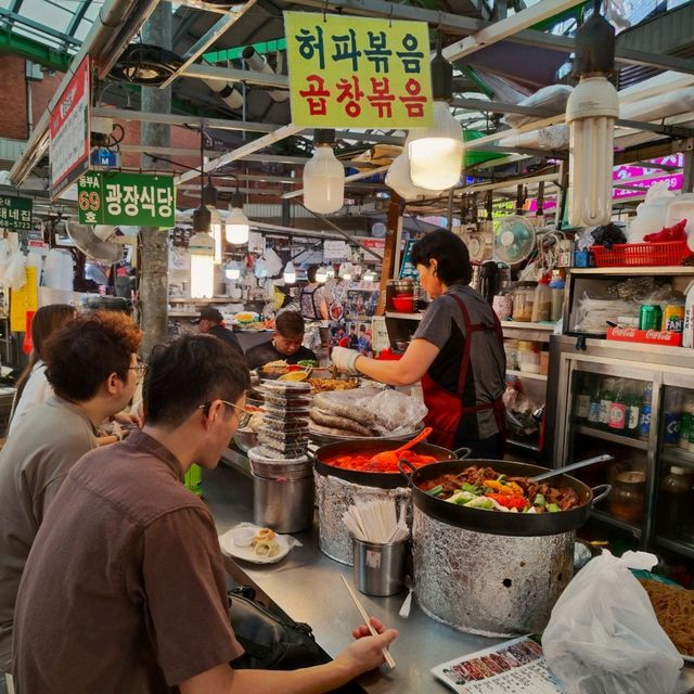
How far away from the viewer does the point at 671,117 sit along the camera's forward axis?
12.5 feet

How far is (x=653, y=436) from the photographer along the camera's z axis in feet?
11.0

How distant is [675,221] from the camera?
3.32 m

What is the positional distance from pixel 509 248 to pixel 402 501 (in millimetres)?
3185

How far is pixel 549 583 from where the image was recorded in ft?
5.03

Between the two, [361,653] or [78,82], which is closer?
[361,653]

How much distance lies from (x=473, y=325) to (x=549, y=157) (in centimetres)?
228

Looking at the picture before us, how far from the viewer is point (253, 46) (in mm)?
5418

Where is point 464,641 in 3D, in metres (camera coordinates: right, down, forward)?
(0.31, 0.79, 1.56)

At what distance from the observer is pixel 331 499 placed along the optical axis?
1938 mm

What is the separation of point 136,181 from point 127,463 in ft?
15.1

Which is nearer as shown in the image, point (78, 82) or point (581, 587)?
point (581, 587)

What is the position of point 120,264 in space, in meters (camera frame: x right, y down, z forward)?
(-5.04, -1.85, 13.05)

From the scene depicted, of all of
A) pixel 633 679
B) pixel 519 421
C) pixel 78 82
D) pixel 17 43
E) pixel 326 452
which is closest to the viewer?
pixel 633 679

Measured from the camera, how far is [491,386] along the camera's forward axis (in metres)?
2.97

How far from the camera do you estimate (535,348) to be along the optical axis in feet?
14.3

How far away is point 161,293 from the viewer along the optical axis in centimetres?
605

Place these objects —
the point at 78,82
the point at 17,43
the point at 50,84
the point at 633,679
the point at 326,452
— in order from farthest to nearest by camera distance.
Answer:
the point at 50,84 → the point at 17,43 → the point at 78,82 → the point at 326,452 → the point at 633,679

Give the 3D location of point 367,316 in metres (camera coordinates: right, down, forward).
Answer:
(0.45, -0.70, 13.23)

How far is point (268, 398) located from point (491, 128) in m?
4.81

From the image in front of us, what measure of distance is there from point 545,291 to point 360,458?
2.62 m

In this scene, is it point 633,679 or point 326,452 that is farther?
point 326,452

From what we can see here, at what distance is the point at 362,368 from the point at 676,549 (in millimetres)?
2121
